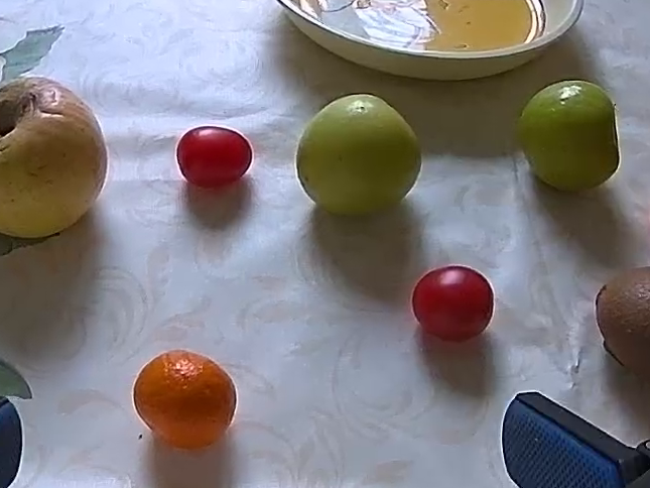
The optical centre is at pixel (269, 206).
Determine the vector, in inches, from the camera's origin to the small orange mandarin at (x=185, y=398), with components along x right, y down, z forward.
(-1.0, 2.3, 10.1)
